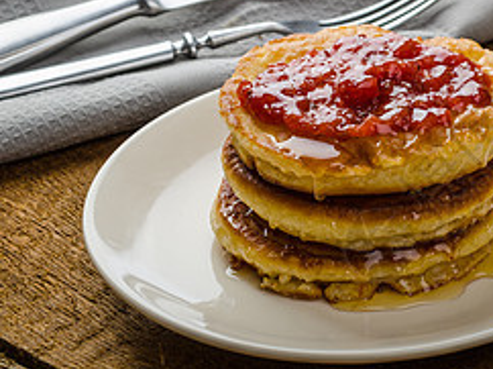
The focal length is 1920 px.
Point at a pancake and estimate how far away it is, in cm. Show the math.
Pixel: (349, 266)
Edges: (223, 247), (483, 257)
Span in the image = √((483 - 223)² + (257 - 247)²) = 260 px
True span ≈ 9.2 cm
Distance = focal length · true span / span in the image = 1920 · 9.2 / 260 = 67.9 cm
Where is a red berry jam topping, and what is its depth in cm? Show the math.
Pixel: (367, 88)
Edges: (239, 96), (487, 80)
Span in the image = √((487 - 239)² + (96 - 80)²) = 249 px
True span ≈ 8.8 cm
Distance = focal length · true span / span in the image = 1920 · 8.8 / 249 = 67.9 cm
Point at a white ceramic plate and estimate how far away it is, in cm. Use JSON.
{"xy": [276, 327], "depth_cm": 66.2}
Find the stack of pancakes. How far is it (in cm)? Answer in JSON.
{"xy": [363, 186], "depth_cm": 65.8}
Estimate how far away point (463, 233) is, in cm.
68.5
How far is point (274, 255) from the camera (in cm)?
67.8
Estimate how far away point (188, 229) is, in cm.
72.0
